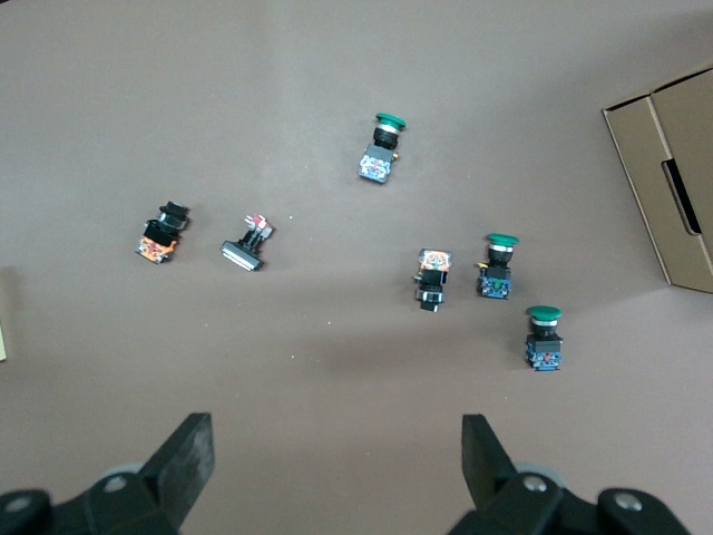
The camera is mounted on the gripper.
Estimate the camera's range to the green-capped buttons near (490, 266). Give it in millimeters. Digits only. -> 530
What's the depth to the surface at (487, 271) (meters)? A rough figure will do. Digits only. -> 0.53
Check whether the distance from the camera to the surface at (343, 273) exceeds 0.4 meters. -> Yep.
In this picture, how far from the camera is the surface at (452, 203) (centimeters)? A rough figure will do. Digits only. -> 54
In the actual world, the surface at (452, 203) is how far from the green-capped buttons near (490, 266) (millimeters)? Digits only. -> 92
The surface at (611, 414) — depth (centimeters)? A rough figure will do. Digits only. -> 57
